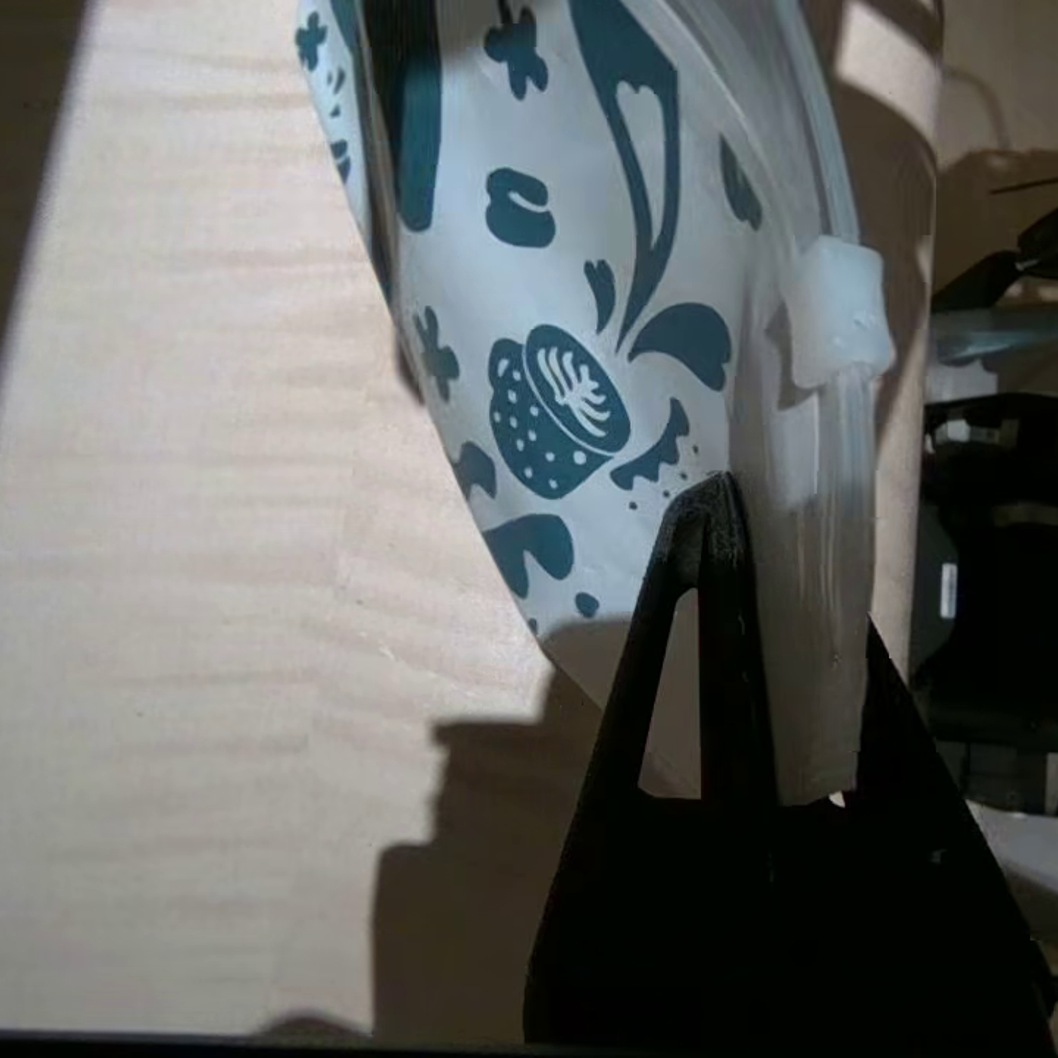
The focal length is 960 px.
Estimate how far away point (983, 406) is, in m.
0.777
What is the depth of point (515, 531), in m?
0.155
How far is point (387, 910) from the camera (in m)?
0.194
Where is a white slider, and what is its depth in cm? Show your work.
Position in the image: (838, 310)
Edge pixels: (832, 237), (844, 373)
Size in pixels = sqrt((844 - 832)^2 + (373 - 237)^2) = 137 px
True size: about 1.2 cm
Distance = focal length * true size / size in pixels = 960 * 1.2 / 137 = 8.4 cm
